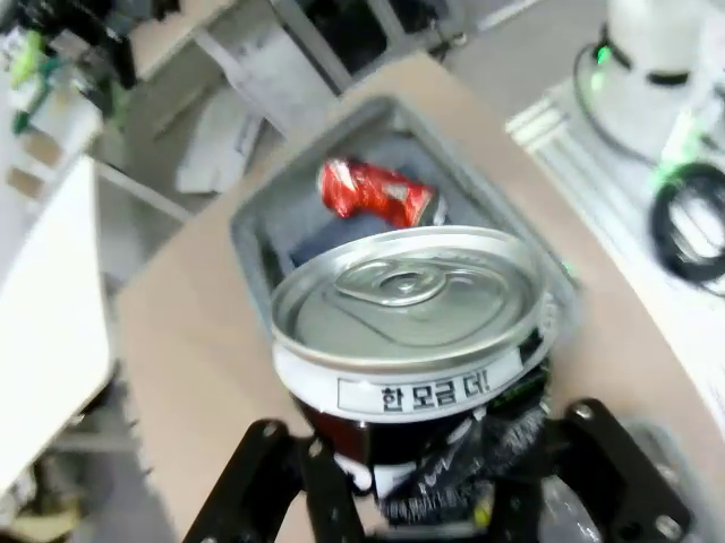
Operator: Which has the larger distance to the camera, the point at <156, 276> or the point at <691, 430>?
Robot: point at <156, 276>
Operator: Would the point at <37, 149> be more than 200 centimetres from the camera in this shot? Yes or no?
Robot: No
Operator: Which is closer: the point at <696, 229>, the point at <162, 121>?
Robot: point at <696, 229>
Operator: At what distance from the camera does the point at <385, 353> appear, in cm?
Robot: 8.8
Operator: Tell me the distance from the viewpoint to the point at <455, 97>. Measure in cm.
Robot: 43.7
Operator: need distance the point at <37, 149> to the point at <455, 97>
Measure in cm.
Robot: 137.2
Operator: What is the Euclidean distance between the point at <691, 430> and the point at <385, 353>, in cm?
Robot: 33.9
